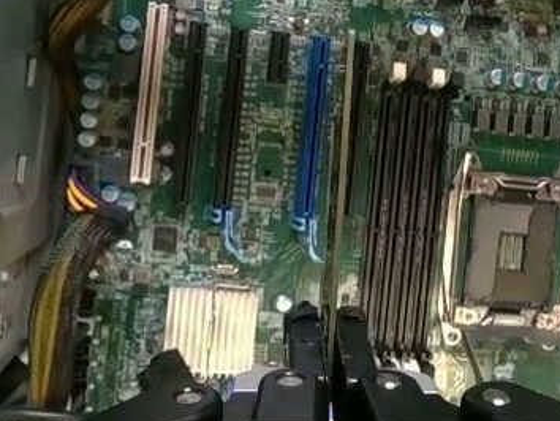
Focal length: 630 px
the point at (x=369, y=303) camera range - 325 mm
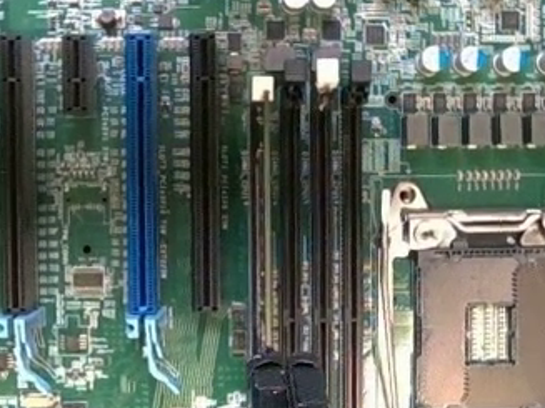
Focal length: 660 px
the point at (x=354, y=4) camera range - 220 mm
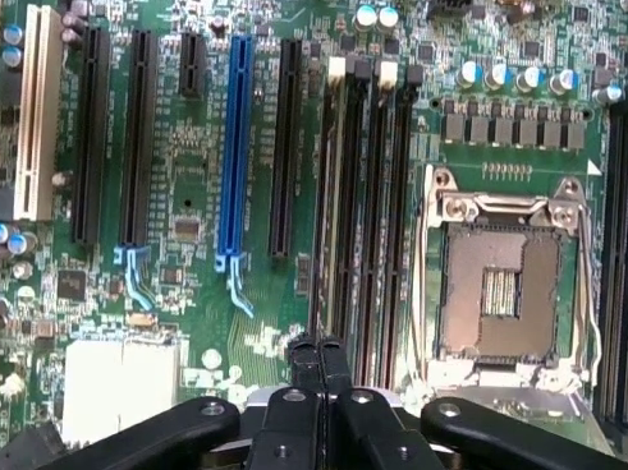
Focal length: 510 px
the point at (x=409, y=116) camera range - 212 mm
